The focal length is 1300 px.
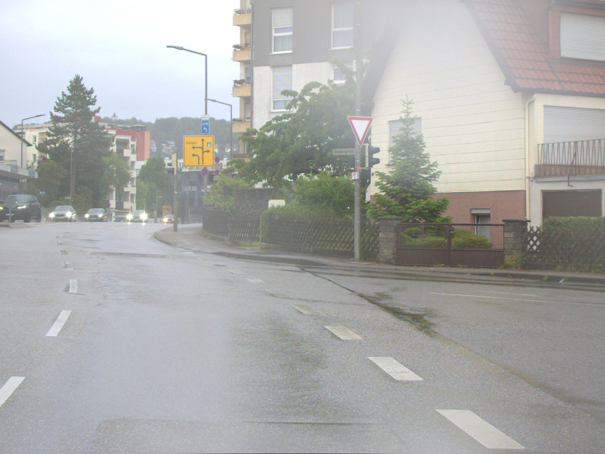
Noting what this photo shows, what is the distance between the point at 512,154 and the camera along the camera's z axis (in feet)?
110

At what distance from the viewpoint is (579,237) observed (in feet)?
92.8

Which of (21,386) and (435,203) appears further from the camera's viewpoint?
(435,203)

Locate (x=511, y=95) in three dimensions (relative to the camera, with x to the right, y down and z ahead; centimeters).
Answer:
(541, -336, 3353)

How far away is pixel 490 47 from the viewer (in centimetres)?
3432

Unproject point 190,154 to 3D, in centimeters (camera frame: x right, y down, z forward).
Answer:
(-541, -346, 6243)

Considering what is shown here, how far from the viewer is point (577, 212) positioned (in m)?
31.6

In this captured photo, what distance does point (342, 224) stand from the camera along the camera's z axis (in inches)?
1296

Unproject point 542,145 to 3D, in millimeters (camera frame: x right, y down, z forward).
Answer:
(6047, -2030, 32731)

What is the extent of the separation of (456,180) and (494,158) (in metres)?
1.72

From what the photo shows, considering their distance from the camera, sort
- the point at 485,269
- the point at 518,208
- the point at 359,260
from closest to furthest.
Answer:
the point at 485,269
the point at 359,260
the point at 518,208

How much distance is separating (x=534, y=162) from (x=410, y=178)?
3.31 meters

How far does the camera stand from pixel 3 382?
10.4 meters

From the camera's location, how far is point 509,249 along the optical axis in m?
29.2

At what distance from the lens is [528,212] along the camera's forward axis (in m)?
32.9

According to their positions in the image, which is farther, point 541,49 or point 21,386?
point 541,49

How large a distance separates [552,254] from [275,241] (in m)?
9.80

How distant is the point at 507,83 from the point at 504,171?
227 centimetres

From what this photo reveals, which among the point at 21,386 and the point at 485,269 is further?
the point at 485,269

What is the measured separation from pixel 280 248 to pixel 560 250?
898 centimetres

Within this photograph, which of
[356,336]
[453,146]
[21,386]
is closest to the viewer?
[21,386]

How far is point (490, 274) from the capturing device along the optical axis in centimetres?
2747

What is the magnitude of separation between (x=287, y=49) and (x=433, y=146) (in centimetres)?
3345
